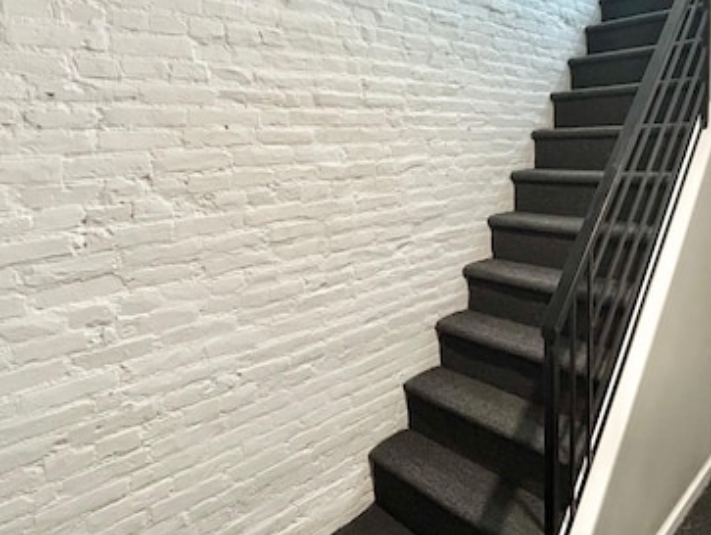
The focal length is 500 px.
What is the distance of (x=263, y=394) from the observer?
1.84 m

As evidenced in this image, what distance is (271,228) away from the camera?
5.68 ft

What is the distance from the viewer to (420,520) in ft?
6.43

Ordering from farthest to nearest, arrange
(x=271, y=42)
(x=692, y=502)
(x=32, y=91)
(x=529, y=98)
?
(x=529, y=98), (x=692, y=502), (x=271, y=42), (x=32, y=91)

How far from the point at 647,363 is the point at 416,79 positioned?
1.38 meters

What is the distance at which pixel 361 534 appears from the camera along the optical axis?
6.77 feet

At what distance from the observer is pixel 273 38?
5.27ft

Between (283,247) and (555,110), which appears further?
(555,110)

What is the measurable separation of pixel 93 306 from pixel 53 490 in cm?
46

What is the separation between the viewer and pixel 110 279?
1.49 meters

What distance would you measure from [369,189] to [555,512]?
1218 millimetres

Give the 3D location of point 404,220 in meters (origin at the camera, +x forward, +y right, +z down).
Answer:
(2.07, 0.22, -0.21)

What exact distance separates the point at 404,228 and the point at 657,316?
102cm

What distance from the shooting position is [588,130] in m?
2.22

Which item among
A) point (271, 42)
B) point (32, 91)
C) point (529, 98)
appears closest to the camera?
point (32, 91)

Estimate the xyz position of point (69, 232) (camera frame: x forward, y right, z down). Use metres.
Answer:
(1.41, -0.68, -0.11)

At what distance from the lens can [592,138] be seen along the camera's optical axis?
2217 millimetres

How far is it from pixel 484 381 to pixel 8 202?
1.65m

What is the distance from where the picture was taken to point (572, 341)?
127 cm

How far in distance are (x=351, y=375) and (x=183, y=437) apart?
603 millimetres

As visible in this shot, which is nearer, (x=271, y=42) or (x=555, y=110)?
(x=271, y=42)

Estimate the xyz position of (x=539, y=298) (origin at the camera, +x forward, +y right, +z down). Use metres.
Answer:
(2.00, 0.78, 0.12)

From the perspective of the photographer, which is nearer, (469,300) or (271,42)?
(271,42)
